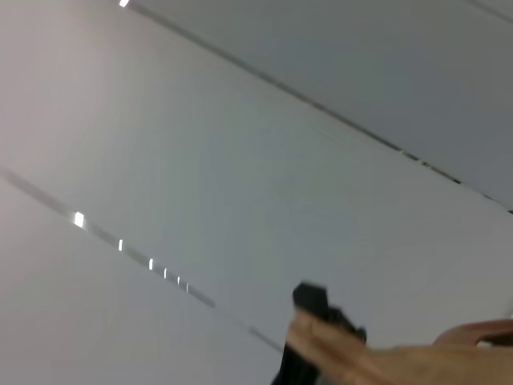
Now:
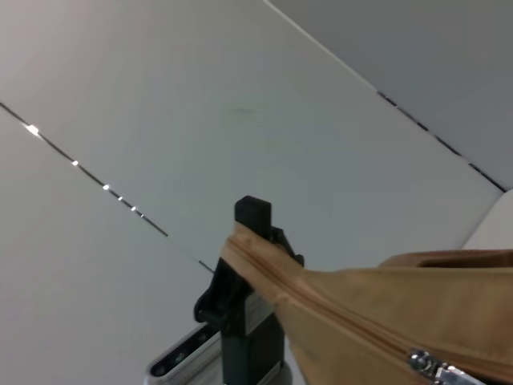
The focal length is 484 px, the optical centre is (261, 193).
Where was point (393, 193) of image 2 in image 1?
[444, 250]
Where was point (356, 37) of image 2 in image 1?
[384, 109]
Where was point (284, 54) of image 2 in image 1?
[318, 132]
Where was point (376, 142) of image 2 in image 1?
[419, 202]
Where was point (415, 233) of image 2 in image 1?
[473, 287]
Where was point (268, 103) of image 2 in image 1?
[309, 179]
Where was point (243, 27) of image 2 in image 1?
[277, 113]
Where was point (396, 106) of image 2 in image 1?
[433, 165]
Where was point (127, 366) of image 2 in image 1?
out of view
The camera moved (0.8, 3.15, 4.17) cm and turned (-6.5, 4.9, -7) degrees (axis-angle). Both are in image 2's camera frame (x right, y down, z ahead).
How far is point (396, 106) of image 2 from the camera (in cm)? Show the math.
In image 1: (433, 165)
Lens distortion: small
Corrected for the turn = (433, 165) rotated by (6.5, -4.9, 7) degrees = (395, 129)
Shift in y = 129 - 106 = 23 px
Pixels from centre = 129 - 193 = -64 px
Depth = (focal length × move down - pixels from centre × move ahead) / shift = (484 × 3.15 - (-64) × 4.17) / 23 = (1524.6 - (-266.88)) / 23 = 1791.48 / 23 = 77.9 cm
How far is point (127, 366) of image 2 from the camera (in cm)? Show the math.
In image 1: out of view, so can't triangulate
Depth ≈ 74.1 cm
